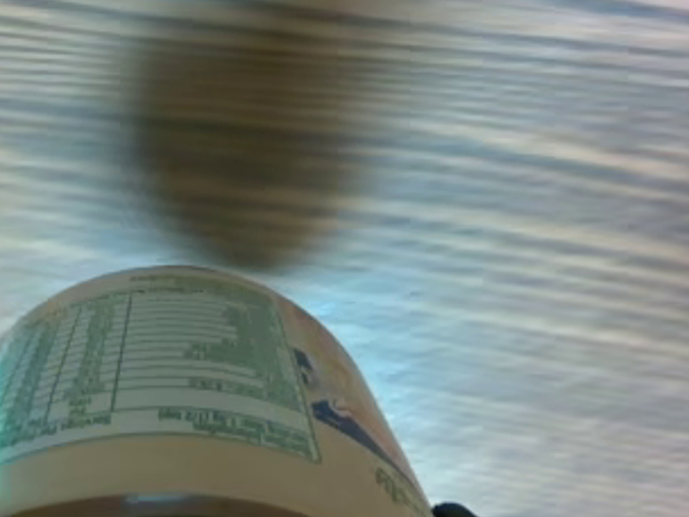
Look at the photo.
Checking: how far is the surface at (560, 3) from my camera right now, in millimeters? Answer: Roughly 137 millimeters.
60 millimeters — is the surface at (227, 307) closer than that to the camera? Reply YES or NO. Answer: NO.
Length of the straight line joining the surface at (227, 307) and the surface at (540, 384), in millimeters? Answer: Roughly 97 millimeters.
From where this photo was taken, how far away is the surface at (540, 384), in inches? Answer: Roughly 6.8 inches.
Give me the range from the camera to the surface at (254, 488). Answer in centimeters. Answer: Roughly 6.8 centimeters.
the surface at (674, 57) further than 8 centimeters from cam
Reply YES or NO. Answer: YES.
